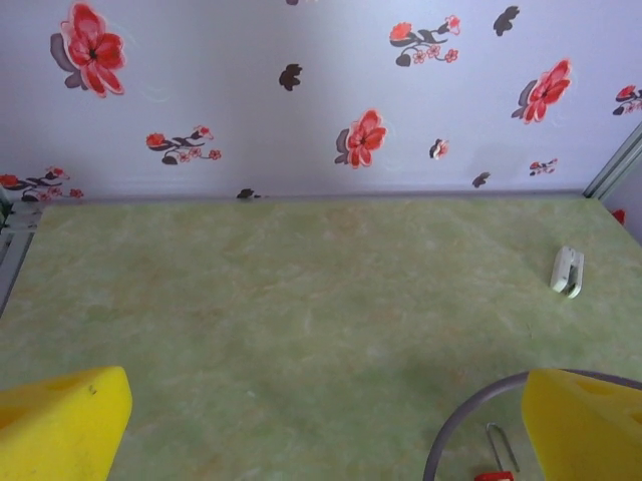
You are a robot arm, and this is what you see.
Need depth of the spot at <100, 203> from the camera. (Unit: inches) 25.8in
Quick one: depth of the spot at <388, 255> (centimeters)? 67.4cm
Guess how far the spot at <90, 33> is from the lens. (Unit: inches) 19.6in
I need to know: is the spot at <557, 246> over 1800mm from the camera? no
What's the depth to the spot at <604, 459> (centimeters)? 6.9cm
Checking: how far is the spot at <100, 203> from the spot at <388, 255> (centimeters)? 49.2cm
